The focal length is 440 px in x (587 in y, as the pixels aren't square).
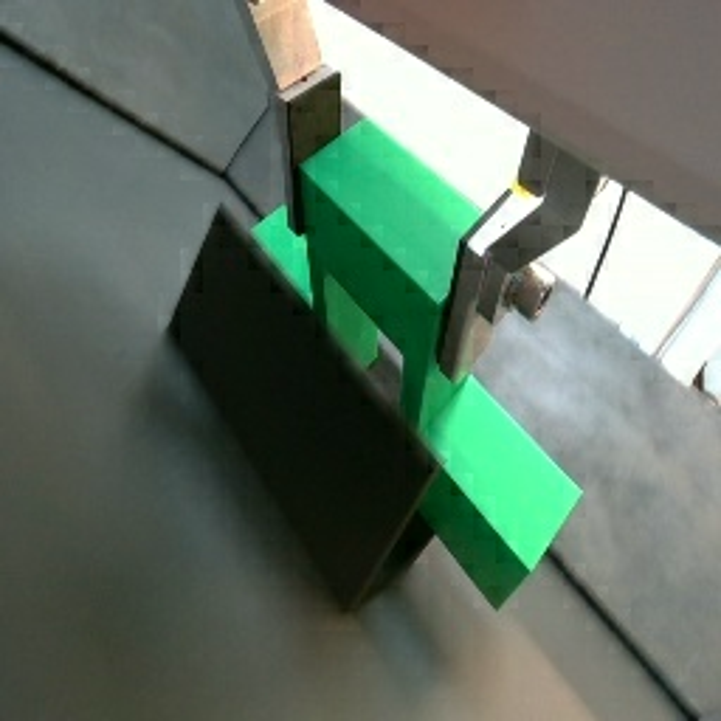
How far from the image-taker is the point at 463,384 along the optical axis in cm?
17.2

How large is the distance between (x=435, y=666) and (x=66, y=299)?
0.17 meters

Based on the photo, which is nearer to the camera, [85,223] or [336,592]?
[336,592]

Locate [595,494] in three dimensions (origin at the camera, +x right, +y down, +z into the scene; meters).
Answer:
(0.190, 0.076, 0.341)

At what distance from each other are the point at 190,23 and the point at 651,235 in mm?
546

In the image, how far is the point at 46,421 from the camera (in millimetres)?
117

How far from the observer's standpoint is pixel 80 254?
0.619ft

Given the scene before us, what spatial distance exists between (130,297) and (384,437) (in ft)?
0.41

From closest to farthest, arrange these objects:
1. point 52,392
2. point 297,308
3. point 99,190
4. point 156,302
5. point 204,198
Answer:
point 52,392 → point 297,308 → point 156,302 → point 99,190 → point 204,198

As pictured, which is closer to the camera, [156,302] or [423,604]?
[423,604]

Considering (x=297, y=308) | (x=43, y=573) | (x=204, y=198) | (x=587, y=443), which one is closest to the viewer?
(x=43, y=573)

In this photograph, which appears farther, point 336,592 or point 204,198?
point 204,198

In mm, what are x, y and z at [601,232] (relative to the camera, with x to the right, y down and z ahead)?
(312, -124, 548)

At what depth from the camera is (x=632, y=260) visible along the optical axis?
517 mm

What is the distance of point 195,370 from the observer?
182mm

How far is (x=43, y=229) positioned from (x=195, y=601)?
14.5 centimetres

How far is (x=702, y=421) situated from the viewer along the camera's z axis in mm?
376

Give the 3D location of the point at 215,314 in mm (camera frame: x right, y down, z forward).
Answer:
(-55, -15, 177)

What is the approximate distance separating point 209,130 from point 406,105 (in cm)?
28.4

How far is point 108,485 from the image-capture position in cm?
11.6

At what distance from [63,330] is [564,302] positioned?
16.50 inches

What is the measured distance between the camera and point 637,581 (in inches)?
12.27

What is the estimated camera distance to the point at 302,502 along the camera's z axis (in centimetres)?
15.1
